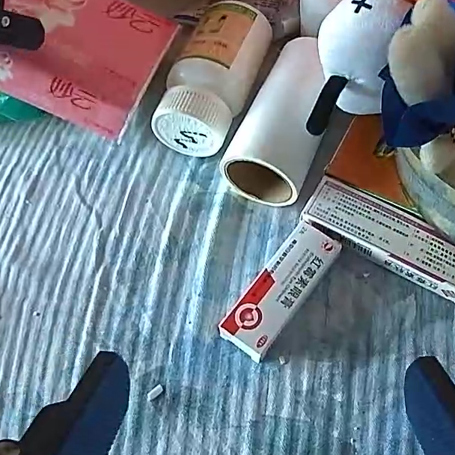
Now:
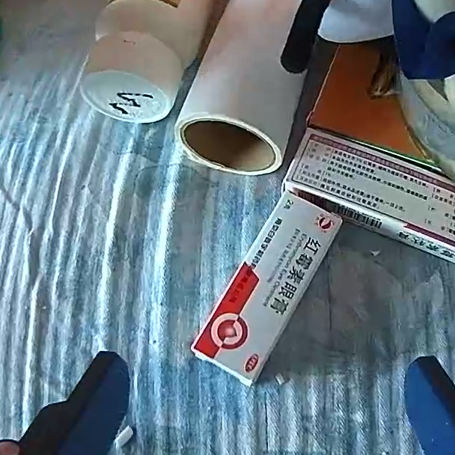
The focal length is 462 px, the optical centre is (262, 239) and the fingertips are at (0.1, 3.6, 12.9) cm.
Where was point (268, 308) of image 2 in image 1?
[279, 303]
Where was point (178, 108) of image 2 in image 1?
[225, 148]
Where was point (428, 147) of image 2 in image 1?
[413, 197]
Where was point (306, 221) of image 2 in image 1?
[315, 244]
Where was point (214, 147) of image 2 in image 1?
[249, 181]
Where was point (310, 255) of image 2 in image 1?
[314, 269]
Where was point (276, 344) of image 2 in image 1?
[281, 331]
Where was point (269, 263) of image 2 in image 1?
[284, 271]
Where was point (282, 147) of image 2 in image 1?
[298, 186]
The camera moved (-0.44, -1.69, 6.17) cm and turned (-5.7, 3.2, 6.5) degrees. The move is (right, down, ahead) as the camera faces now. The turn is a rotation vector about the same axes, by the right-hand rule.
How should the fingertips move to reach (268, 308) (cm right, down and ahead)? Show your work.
Same point in image 1: (279, 303)
Lens distortion: small
Corrected for the turn = (279, 303) rotated by (5.7, -3.2, -6.5) degrees = (258, 256)
Shift in y = 256 - 308 = -52 px
Pixels from centre = 256 - 239 = 17 px
Depth = (focal length * move down - pixels from centre * move ahead) / shift = (462 * (-1.69) - 17 * 6.17) / (-52) = (-780.78 - 104.89) / (-52) = -885.67 / (-52) = 17.0 cm
Right of the camera = (x - centre x) * depth / focal length = (268 - 262) * 17.0 / 462 = 0.2 cm
Down from the camera = (y - centre y) * depth / focal length = (308 - 239) * 17.0 / 462 = 2.5 cm
Offset = (right, down, depth) - fingertips = (0.2, 2.5, 17.0) - (0.1, 3.6, 12.9) = (0.1, -1.1, 4.1) cm
Between the fingers? no
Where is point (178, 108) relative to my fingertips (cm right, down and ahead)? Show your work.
Same point in image 1: (225, 148)
Lens distortion: small
Corrected for the turn = (225, 148) rotated by (5.7, -3.2, -6.5) degrees = (185, 105)
Shift in x = 185 - 178 = 7 px, too small to triangulate
Estimated depth ~ 21.8 cm
Right of the camera ~ -4.1 cm
Down from the camera ~ -6.5 cm
Offset = (right, down, depth) - fingertips = (-4.1, -6.5, 21.8) - (0.1, 3.6, 12.9) = (-4.2, -10.1, 8.9) cm
Between the fingers? no
